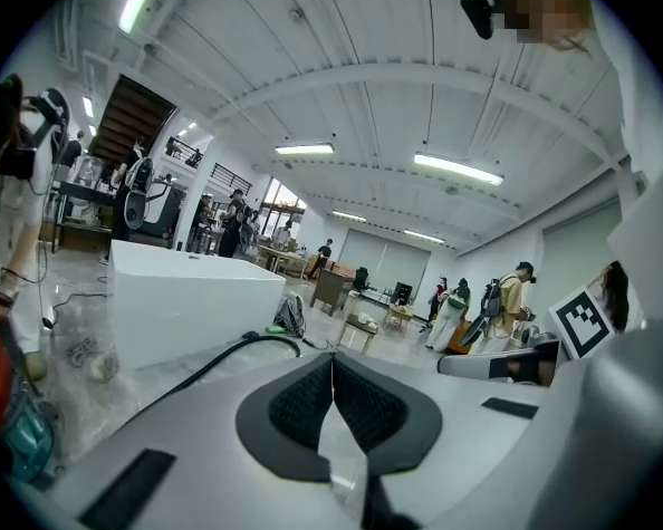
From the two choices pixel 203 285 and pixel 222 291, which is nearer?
pixel 203 285

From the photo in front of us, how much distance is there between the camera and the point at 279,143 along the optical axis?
305.6cm

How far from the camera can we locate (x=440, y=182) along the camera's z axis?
8.468 ft

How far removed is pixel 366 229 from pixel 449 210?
254.9cm

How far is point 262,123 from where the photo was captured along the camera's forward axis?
2456 mm

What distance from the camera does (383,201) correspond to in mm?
4339

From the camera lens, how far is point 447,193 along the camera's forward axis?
2.252 m

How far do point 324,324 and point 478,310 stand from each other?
11.394 ft

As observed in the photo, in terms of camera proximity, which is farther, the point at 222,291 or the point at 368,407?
the point at 222,291

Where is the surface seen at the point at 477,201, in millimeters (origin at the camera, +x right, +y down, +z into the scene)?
(2513, -1117, 2292)

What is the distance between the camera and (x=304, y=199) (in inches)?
200.69

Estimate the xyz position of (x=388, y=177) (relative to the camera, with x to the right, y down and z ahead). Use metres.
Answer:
(1.100, -1.677, 2.950)

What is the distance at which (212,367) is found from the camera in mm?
869

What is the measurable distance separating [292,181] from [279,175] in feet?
1.737

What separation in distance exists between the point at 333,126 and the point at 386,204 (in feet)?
9.000

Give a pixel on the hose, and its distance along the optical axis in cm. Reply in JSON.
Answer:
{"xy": [214, 362], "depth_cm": 91.0}

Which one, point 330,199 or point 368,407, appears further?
point 330,199

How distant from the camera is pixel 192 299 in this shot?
85.3cm
